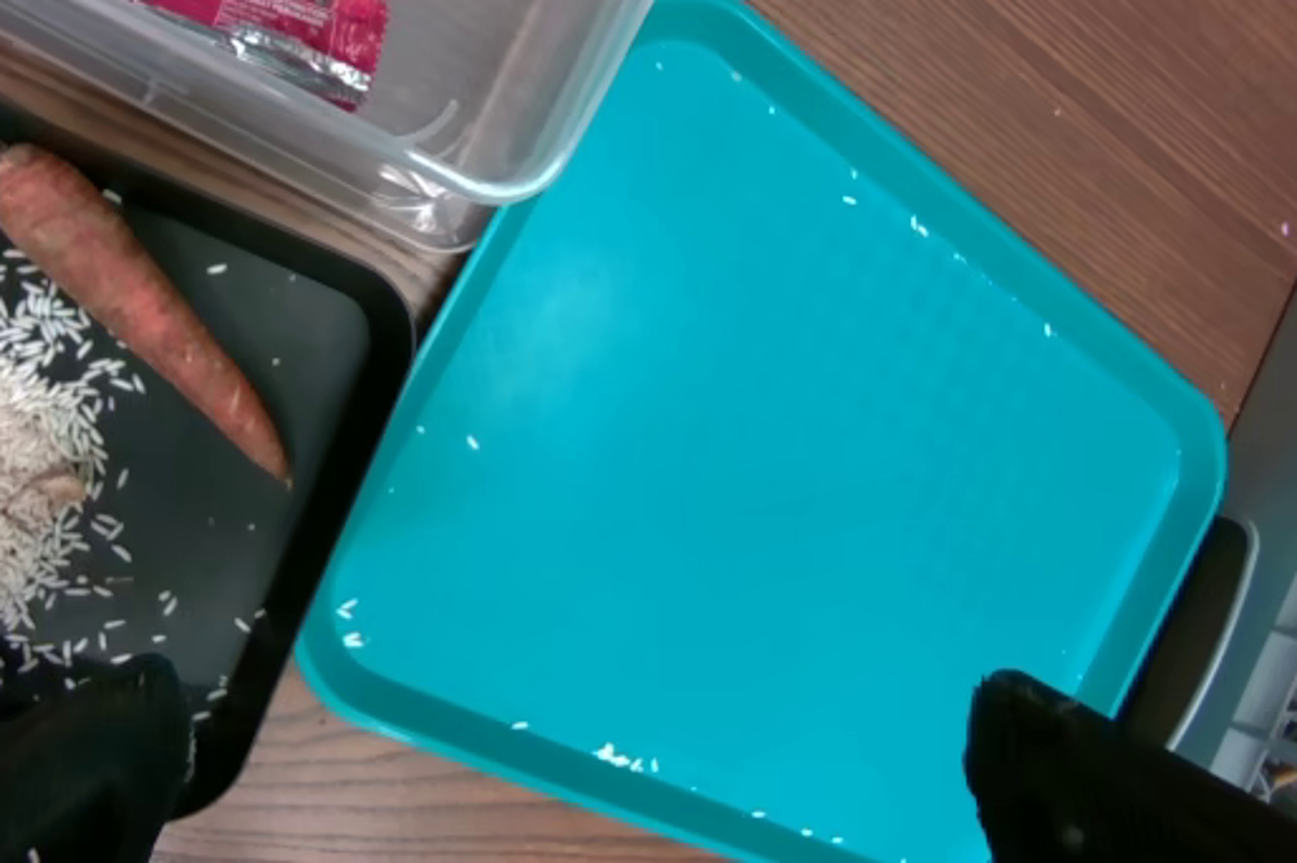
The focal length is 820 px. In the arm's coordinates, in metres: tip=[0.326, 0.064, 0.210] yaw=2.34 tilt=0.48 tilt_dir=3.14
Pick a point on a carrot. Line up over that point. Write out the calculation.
Carrot: pixel (59, 220)
Where the gripper would land: (380, 440)
Gap right in the image ≈ -0.091 m
Gap up in the image ≈ 0.070 m
Image right, in the arm's axes = (cos(yaw), sin(yaw)) = (cos(2.34), sin(2.34)) = (-0.696, 0.718)
Image up, in the arm's axes = (-sin(yaw), cos(yaw)) = (-0.718, -0.696)
Move = gap right × image right + gap up × image up = -0.091 × (-0.696, 0.718) + 0.070 × (-0.718, -0.696) = (0.013, -0.114) m
Goal = tip + move = (0.326, 0.064) + (0.013, -0.114) = (0.339, -0.050) m
Length of the move = √(0.013² + (-0.114)²) = 0.115 m
Lined up before moving (within 0.02 m)? 0.115 ≥ 0.02, so no
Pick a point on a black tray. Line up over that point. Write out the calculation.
Black tray: pixel (233, 536)
Where the gripper would land: (380, 440)
Gap right in the image ≈ -0.050 m
Gap up in the image ≈ -0.033 m
Image right, in the arm's axes = (cos(yaw), sin(yaw)) = (cos(2.34), sin(2.34)) = (-0.696, 0.718)
Image up, in the arm's axes = (-sin(yaw), cos(yaw)) = (-0.718, -0.696)
Move = gap right × image right + gap up × image up = -0.050 × (-0.696, 0.718) + (-0.033) × (-0.718, -0.696) = (0.058, -0.013) m
Goal = tip + move = (0.326, 0.064) + (0.058, -0.013) = (0.384, 0.051) m
Length of the move = √(0.058² + (-0.013)²) = 0.059 m
Lined up before moving (within 0.02 m)? 0.059 ≥ 0.02, so no
